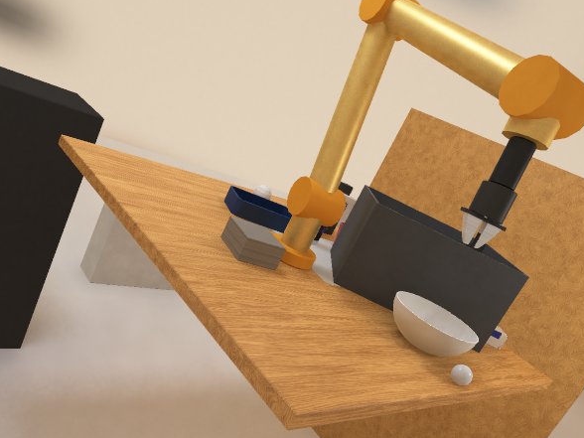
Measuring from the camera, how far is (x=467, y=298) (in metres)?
1.244

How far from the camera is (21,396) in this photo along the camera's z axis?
1.623 m

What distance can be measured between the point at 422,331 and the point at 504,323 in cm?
87.2

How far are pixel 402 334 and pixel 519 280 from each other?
1.112 ft

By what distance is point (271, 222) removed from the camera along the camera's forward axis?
1446 millimetres

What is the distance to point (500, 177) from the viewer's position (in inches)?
32.37

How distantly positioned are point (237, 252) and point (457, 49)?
57.4 cm

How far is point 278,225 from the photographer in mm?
1457

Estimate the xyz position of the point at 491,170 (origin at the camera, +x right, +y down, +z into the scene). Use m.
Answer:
(0.719, -0.175, 1.905)

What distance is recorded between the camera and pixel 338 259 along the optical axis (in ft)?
4.397

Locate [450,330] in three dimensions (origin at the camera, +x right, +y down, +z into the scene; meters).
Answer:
(0.363, 0.255, 1.183)

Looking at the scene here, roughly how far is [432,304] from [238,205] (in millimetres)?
564

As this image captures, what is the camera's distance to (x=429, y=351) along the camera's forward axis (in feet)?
3.506

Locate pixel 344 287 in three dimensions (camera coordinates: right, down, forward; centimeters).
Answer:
(12.7, 16.7, 125.2)

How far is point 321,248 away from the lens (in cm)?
151.0

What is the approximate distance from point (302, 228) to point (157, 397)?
3.695 ft

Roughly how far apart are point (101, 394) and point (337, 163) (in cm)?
126.2

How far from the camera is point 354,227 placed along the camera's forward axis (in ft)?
4.391
